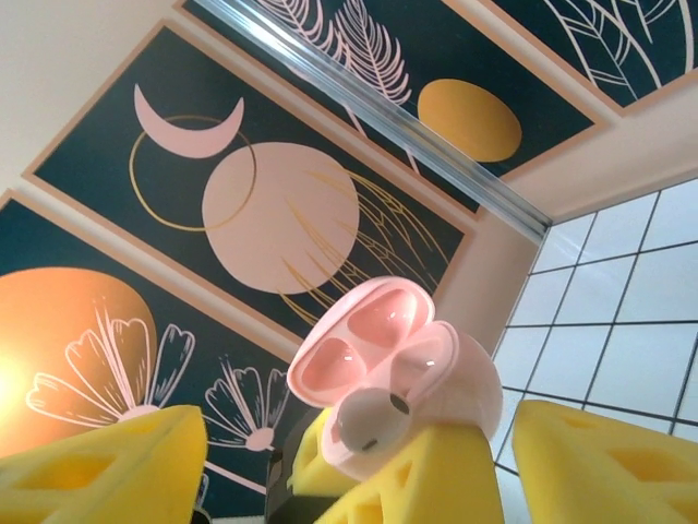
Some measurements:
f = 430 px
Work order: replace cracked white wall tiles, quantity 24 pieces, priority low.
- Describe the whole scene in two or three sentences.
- Yellow gripper fingers at the bottom of the view are around a small, open pink earbud case with a white earbud in it. Behind it are dark panels with pink, white and gold designs of flowers, leaves, circles and a crescent moon. A surface of white square tiles with dark lines is on the right.
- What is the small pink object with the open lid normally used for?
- It is normally used to store and charge wireless earbuds.
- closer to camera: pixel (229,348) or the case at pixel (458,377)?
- The case at pixel (458,377).
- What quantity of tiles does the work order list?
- The work order lists 24 pieces.
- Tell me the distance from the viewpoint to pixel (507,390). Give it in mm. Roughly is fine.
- I'd estimate 603 mm.
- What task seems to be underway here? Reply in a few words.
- Gripping an open earbud case.
